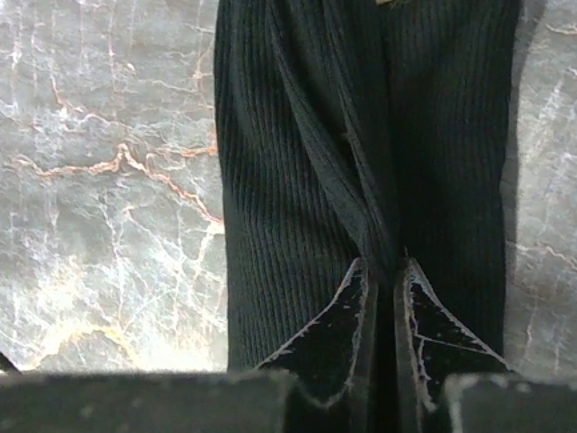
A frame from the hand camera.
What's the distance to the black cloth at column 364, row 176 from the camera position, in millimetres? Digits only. 133
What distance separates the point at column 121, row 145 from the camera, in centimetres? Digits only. 21.4
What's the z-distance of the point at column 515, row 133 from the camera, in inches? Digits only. 5.2
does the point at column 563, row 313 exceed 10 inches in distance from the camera No.
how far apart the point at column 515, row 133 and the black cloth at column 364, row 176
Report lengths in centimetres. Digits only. 3.8
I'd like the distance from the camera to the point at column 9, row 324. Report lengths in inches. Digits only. 10.3
